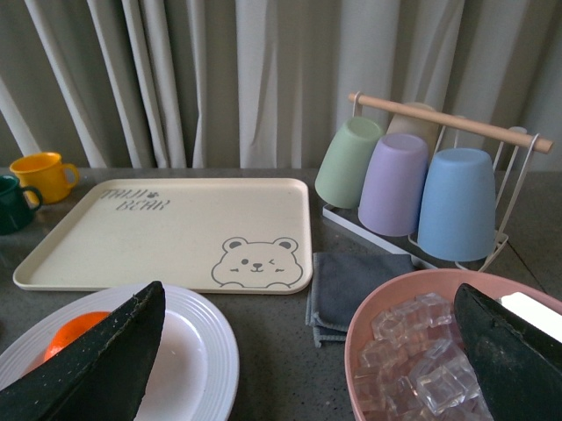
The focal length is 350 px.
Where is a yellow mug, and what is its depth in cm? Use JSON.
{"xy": [41, 170], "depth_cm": 56.4}
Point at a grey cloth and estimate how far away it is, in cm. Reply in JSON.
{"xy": [344, 278], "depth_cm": 41.0}
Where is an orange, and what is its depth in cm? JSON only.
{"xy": [73, 329], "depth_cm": 29.7}
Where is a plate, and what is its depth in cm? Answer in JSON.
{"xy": [191, 385], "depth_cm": 31.4}
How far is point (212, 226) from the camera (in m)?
0.53
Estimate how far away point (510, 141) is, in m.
0.36
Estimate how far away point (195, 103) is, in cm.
63.4
